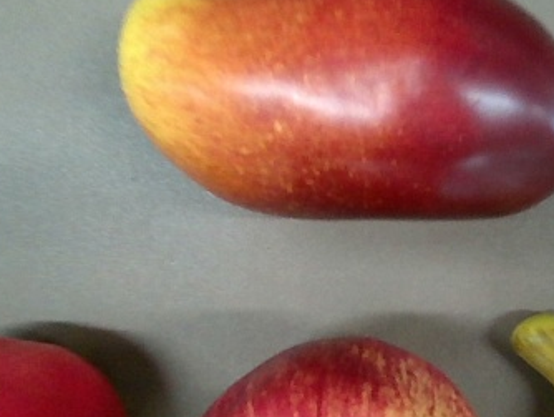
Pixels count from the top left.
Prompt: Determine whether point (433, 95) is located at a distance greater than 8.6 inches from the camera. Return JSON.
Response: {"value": false}

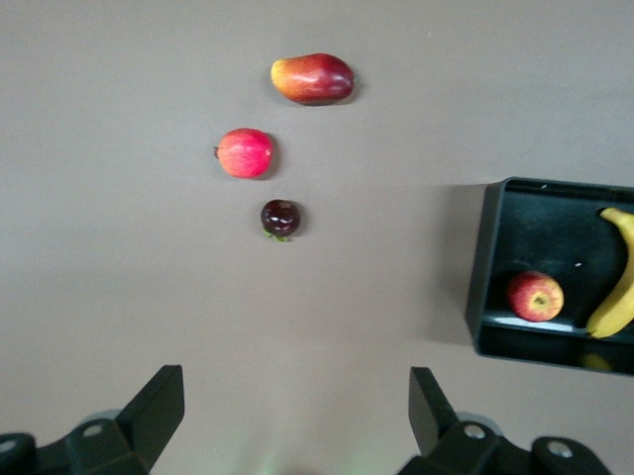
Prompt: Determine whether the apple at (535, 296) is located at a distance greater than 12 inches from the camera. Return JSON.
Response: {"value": true}

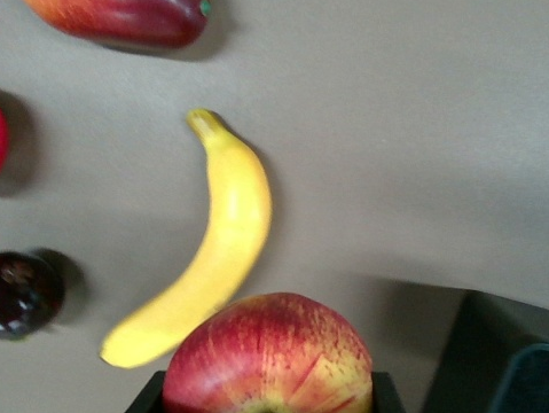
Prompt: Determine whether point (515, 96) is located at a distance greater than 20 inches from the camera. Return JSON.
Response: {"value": false}

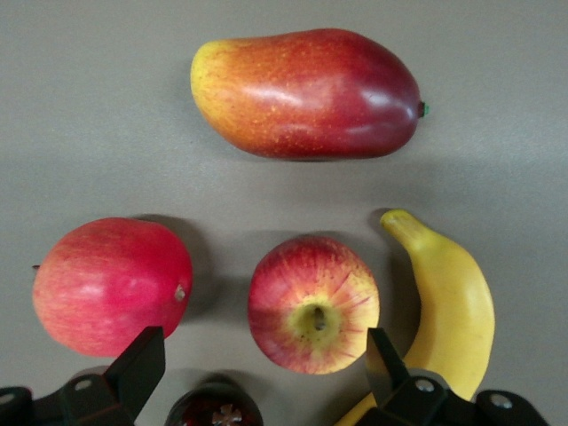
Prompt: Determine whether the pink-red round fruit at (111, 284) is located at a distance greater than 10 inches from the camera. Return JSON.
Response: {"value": false}

